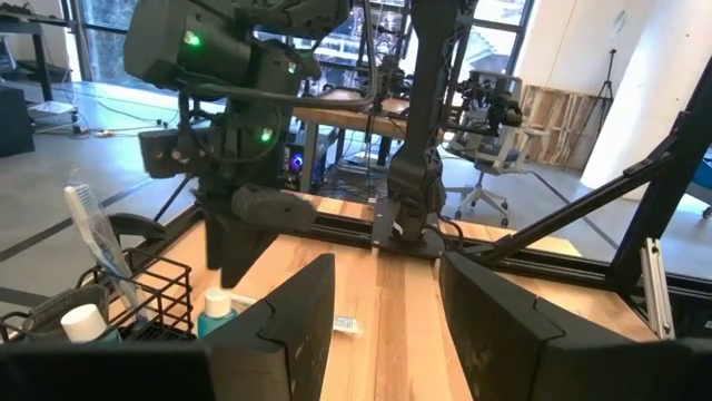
the toothbrush at (96, 241) depth estimate:
11.2 inches
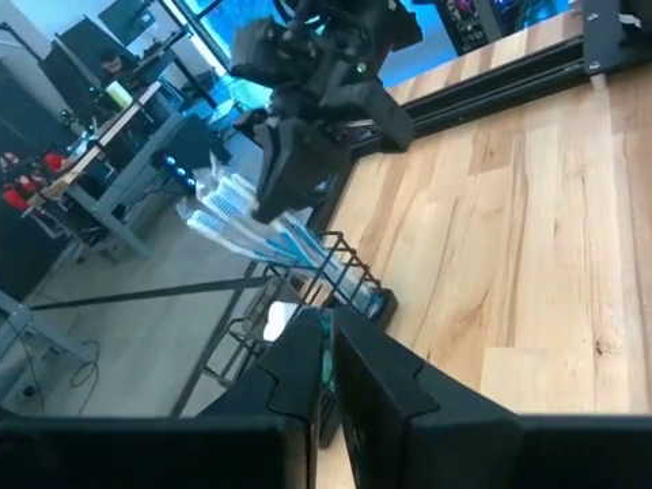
the point at (179, 364) depth estimate:
83.3 inches
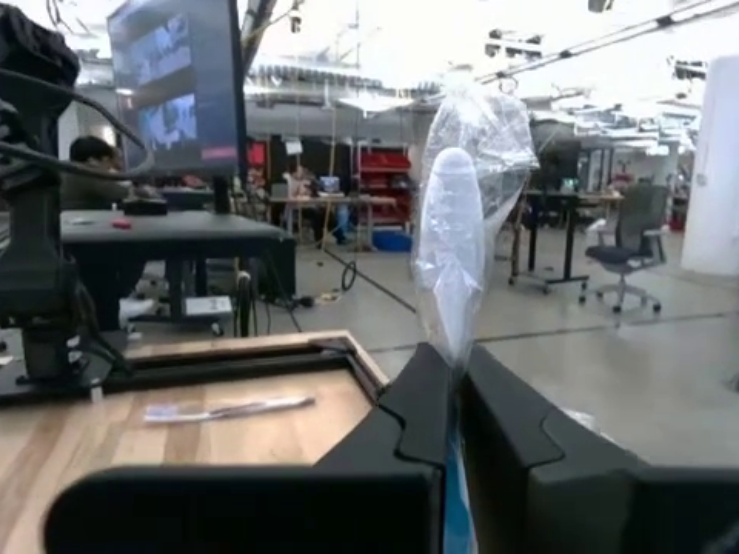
the plastic-wrapped toothbrush at (453, 231) depth estimate:
3.9 inches
